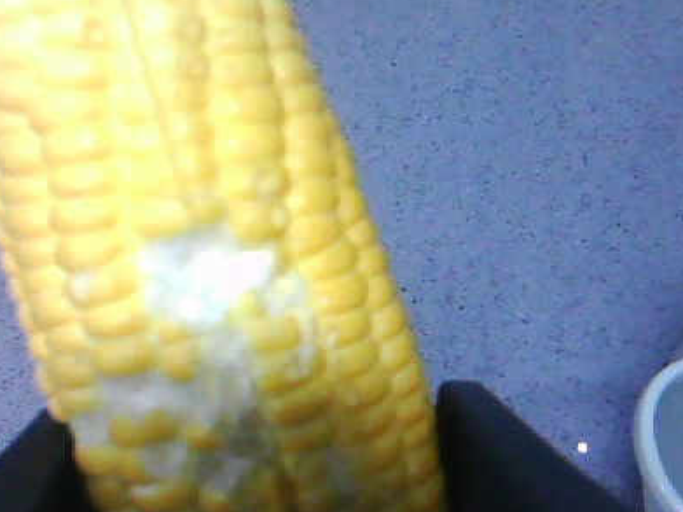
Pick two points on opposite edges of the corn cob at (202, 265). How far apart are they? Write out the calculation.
Physical span ≈ 4.1 cm
Endpoints: (21, 321), (367, 216)
Span in pixels = √((367 - 21)² + (321 - 216)²) = 362 px
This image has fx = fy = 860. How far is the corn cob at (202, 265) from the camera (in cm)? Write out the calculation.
Distance from the camera = focal length × physical span / span in pixels = 860 × 4.1 / 362 = 9.7 cm
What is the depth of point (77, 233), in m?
0.091
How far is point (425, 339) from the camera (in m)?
0.439
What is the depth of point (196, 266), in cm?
9.1
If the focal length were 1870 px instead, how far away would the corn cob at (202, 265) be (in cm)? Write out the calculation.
Distance from the camera = focal length × physical span / span in pixels = 1870 × 4.1 / 362 = 21.2 cm
